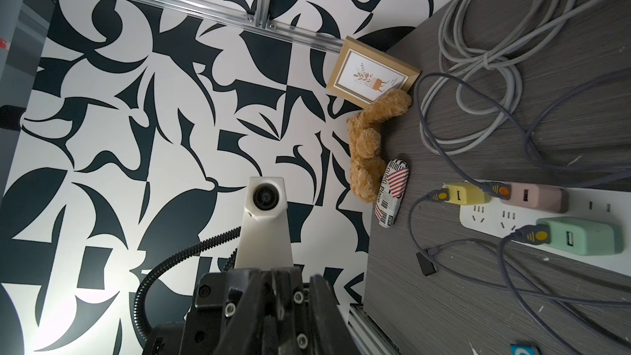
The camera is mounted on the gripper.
1. what depth is the yellow charger at
In millimetres, please. A rough figure will do.
343mm
2. Test item: indicate whether the yellow charger is located left or right of the gripper.
right
